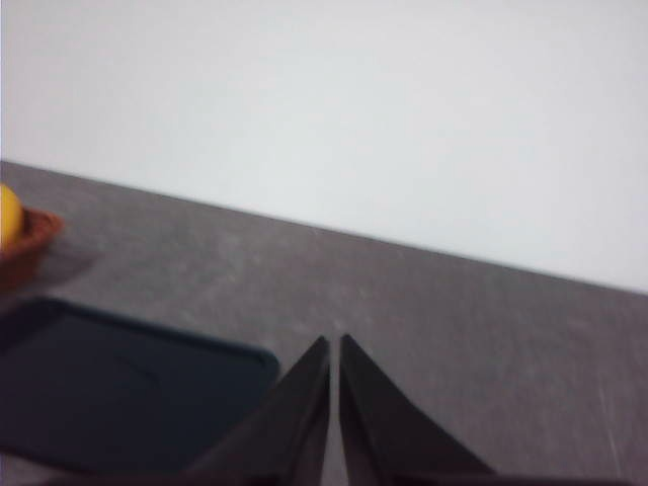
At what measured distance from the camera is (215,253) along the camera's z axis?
622 mm

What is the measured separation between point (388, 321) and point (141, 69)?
0.54m

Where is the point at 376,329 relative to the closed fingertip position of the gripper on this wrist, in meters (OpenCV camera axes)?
(0.049, 0.070, 0.392)

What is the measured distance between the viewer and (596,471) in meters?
0.38

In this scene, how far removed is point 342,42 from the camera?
2.117 ft

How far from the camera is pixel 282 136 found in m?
0.71

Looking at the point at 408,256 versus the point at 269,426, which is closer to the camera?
the point at 269,426

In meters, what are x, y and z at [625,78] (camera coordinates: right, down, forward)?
(0.383, -0.213, 0.597)

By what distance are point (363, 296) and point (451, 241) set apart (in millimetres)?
222

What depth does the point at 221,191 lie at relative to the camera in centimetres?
76.8

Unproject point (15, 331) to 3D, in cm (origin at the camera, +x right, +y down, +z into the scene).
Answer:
(-29.1, 8.3, 42.2)

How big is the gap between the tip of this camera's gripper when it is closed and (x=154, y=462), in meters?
0.26

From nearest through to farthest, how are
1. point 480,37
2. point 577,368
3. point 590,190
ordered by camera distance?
point 577,368, point 480,37, point 590,190

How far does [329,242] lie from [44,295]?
38.1cm

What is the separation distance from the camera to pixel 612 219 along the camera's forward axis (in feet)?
2.19

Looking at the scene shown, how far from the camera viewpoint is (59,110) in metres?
0.77

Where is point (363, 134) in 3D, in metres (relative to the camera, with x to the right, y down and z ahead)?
(0.048, -0.162, 0.687)

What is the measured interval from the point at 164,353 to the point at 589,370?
17.62 inches

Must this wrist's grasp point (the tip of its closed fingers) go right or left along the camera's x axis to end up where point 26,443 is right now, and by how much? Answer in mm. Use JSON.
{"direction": "left", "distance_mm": 212}

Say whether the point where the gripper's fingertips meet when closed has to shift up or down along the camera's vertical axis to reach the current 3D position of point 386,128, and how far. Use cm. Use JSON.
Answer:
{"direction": "up", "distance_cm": 19.9}

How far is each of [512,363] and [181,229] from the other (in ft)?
1.57

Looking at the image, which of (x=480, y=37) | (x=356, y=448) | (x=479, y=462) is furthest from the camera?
(x=480, y=37)

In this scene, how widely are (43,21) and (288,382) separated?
85.3 centimetres

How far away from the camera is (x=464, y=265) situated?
70.5 centimetres

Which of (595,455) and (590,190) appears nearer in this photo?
(595,455)

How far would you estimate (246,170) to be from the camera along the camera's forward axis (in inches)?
29.34

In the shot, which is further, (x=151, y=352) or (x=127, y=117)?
(x=127, y=117)
